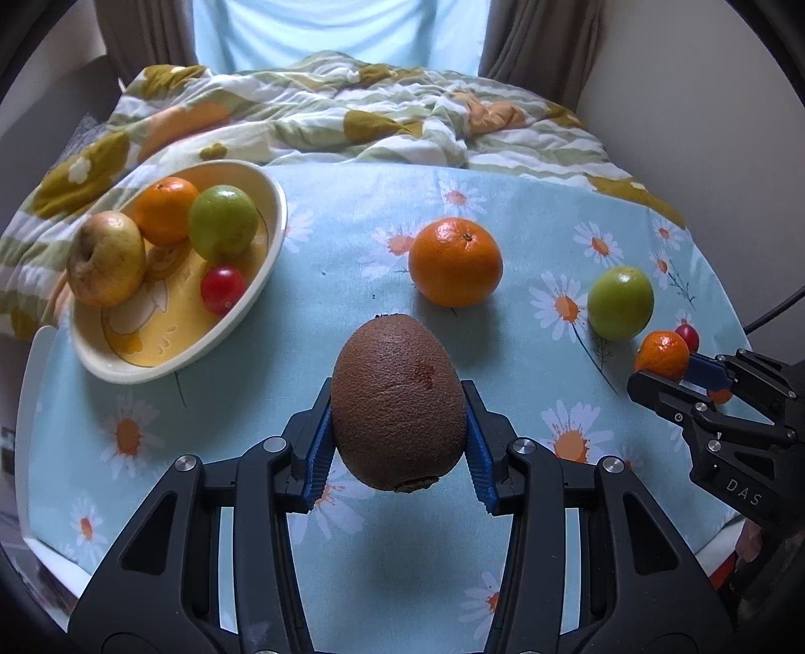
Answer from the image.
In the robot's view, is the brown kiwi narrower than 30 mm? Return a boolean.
False
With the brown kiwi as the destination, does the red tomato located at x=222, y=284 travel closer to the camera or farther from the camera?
Closer.
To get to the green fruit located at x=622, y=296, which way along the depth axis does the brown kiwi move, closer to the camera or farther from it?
Farther.
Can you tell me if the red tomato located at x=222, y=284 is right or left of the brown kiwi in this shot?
Left.
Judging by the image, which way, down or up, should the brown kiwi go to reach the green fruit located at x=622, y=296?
Up.
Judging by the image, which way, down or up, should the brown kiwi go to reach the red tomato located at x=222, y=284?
Up.
